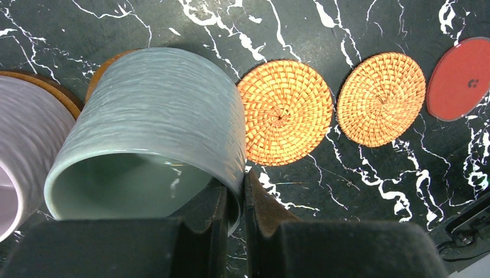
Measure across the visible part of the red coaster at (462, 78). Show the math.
Physical size ≈ 8.5 cm
Opposite edges: (457, 44), (457, 119)
Size in pixels = 119 - 44 = 75 px
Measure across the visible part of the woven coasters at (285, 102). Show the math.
Physical size ≈ 10.6 cm
Opposite edges: (280, 60), (293, 161)
Size in pixels = √((293 - 280)² + (161 - 60)²) = 102 px
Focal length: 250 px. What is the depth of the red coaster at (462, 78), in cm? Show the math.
Distance from the camera = focal length × physical size / size in pixels = 250 × 8.5 / 75 = 28.3 cm
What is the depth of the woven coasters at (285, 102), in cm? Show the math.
Distance from the camera = focal length × physical size / size in pixels = 250 × 10.6 / 102 = 26.0 cm
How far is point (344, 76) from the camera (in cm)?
24.7
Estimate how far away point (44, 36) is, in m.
0.195
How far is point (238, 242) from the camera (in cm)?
30.8
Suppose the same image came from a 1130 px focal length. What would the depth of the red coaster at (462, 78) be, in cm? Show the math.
Distance from the camera = focal length × physical size / size in pixels = 1130 × 8.5 / 75 = 128.1 cm
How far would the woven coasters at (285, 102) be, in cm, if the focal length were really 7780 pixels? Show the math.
Distance from the camera = focal length × physical size / size in pixels = 7780 × 10.6 / 102 = 808.5 cm
